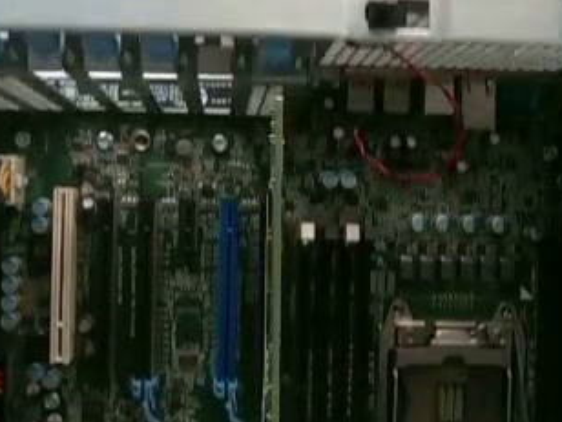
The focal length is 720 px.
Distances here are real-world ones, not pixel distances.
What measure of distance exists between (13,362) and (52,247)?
0.059 meters

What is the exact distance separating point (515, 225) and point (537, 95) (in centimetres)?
6.7

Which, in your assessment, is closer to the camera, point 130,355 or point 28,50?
point 28,50

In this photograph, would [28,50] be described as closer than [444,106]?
Yes

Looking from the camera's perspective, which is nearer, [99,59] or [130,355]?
[99,59]

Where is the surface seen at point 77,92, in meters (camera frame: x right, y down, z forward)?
(-0.086, -0.050, 0.299)

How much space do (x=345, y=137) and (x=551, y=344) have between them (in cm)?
15.0

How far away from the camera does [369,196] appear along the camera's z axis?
1.219 feet

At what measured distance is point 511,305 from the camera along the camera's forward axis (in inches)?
14.83

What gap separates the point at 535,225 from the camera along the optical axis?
0.377 metres

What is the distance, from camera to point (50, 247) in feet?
1.172

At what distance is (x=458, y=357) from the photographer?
1.211ft

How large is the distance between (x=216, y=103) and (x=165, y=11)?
0.380 feet

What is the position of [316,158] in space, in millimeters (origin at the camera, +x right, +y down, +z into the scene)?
(18, -27, 370)

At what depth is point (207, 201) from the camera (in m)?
0.364

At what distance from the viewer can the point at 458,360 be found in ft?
1.212

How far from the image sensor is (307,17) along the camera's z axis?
218 mm

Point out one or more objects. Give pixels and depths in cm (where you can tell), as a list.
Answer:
- ram [276,278]
- socket [449,402]: 37.1 cm
